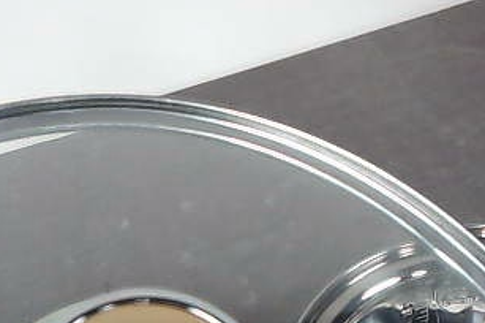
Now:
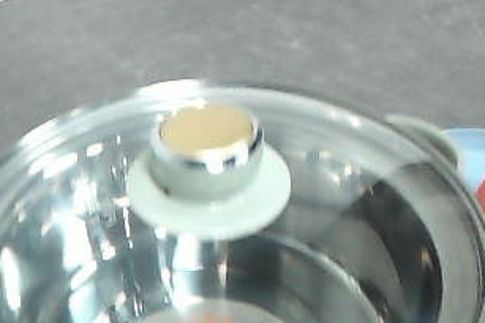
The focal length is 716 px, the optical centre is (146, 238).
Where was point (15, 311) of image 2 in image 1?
out of view
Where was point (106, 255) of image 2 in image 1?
out of view
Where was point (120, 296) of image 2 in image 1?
out of view
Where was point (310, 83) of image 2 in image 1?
out of view
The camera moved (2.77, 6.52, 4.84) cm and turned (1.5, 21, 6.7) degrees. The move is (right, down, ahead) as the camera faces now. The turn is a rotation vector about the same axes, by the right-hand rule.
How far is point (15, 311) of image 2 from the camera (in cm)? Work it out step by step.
Same point in image 1: out of view, so can't triangulate
Depth by eye ≈ 34.6 cm
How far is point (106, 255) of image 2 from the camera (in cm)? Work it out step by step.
Same point in image 1: out of view, so can't triangulate
Depth by eye ≈ 40.7 cm
